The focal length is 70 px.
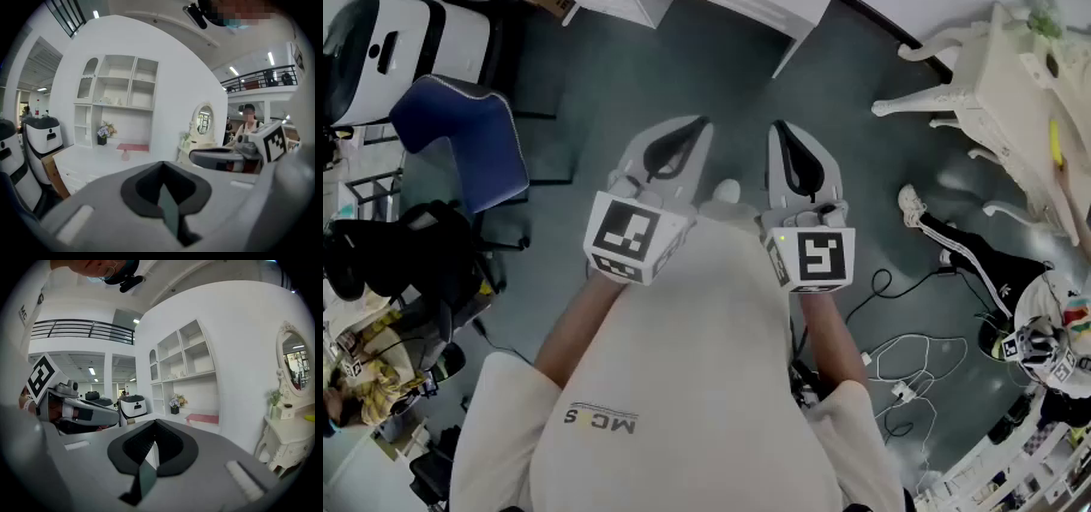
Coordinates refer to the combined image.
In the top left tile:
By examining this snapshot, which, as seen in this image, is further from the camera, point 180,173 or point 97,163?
point 97,163

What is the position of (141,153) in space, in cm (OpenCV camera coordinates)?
(-20.6, 32.9, 82.1)

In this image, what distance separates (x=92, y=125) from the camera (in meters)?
0.686

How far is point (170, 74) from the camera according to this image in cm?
104.5

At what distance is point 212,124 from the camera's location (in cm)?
132.5

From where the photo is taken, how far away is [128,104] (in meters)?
0.743

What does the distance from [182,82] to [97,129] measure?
1447 mm

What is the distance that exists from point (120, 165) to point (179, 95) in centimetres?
120.6

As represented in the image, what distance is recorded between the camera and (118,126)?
956mm

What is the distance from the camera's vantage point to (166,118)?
1118 mm

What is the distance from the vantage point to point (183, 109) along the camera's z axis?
1174mm

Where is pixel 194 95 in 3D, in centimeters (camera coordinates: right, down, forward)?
(62.4, -53.5, 120.3)

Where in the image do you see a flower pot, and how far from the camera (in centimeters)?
[103, 132], 74.5 centimeters

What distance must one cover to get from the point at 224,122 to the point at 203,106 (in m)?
0.918

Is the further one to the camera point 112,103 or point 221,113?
point 221,113

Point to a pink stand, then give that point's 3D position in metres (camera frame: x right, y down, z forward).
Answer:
(131, 147), at (-0.351, 0.290, 0.911)

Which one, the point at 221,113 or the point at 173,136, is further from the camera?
the point at 221,113

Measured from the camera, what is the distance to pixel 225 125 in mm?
1569

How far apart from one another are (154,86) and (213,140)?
4.913ft
